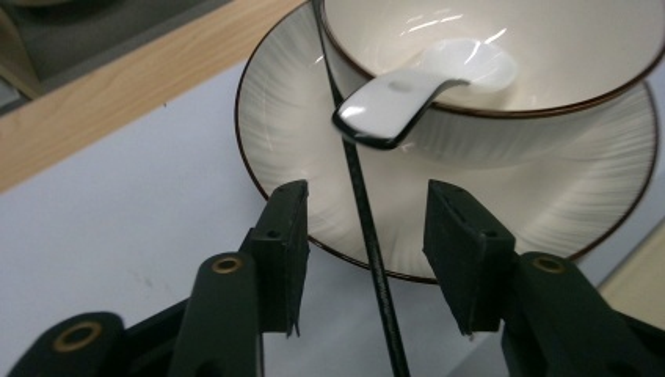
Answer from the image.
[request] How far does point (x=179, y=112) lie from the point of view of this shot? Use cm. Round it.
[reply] 20 cm
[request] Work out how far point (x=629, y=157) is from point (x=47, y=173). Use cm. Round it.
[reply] 28 cm
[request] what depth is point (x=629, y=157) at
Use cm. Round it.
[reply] 13 cm
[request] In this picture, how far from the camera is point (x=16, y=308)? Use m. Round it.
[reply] 0.15 m
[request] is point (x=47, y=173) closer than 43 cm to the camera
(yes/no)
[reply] yes
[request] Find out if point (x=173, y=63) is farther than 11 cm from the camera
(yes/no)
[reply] yes
